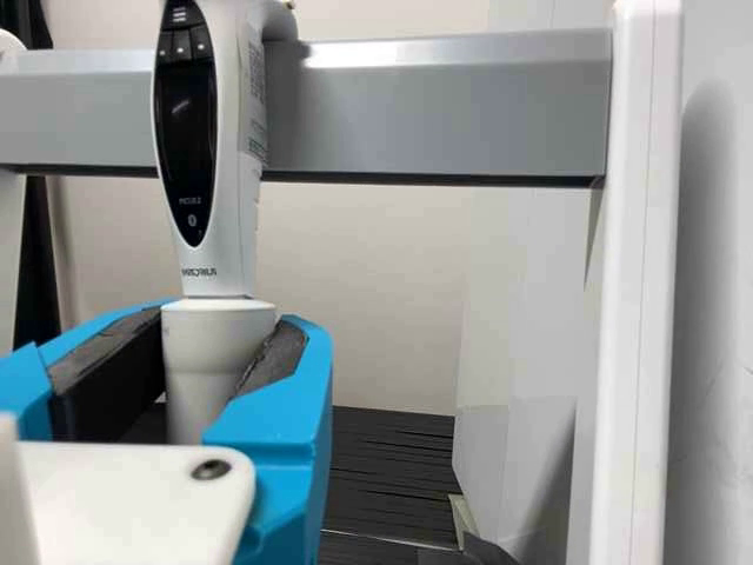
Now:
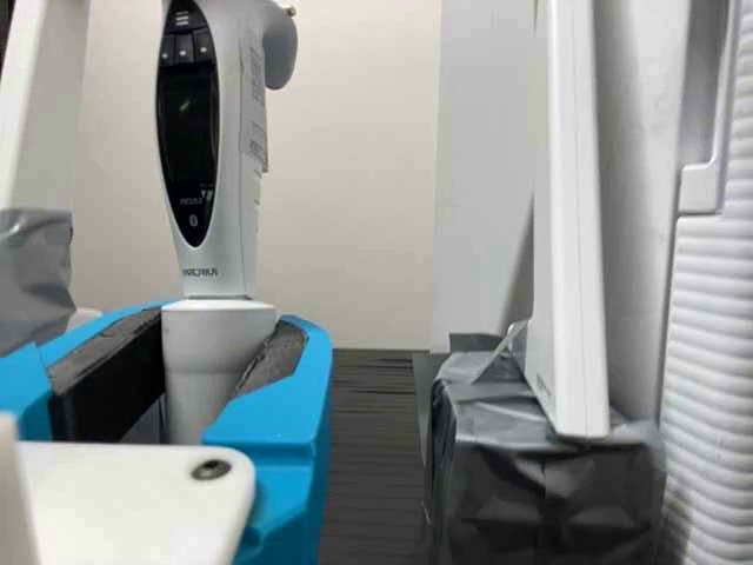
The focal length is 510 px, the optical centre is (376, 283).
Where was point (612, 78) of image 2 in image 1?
[692, 349]
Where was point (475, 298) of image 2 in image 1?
[501, 468]
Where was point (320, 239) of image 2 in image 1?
[349, 270]
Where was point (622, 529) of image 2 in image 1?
out of view
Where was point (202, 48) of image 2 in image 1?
moved
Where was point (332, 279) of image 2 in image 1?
[360, 313]
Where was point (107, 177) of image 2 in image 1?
[134, 195]
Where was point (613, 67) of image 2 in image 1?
[695, 336]
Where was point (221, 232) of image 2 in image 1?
moved
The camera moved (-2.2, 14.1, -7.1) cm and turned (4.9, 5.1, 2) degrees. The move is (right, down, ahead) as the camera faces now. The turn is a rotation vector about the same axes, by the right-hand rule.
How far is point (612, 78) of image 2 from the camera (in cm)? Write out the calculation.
Same point in image 1: (692, 349)
Lens distortion: small
Corrected for the turn = (692, 349) rotated by (-4.9, -5.1, -2) degrees = (639, 380)
Parallax in y = 380 - 78 = 302 px
Pixels from centre = 380 - 283 = 97 px
Depth = (focal length × move down - pixels from centre × move ahead) / parallax = (510 × 14.1 - 97 × (-7.1)) / 302 = (7191 - (-688.7)) / 302 = 7879.7 / 302 = 26.1 cm
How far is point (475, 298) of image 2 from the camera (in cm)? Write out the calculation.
Same point in image 1: (501, 468)
Lens distortion: small
Corrected for the turn = (501, 468) rotated by (-4.9, -5.1, -2) degrees = (464, 511)
Parallax in y = 511 - 298 = 213 px
Pixels from centre = 511 - 283 = 228 px
Depth = (focal length × move down - pixels from centre × move ahead) / parallax = (510 × 14.1 - 228 × (-7.1)) / 213 = (7191 - (-1618.8)) / 213 = 8809.8 / 213 = 41.4 cm
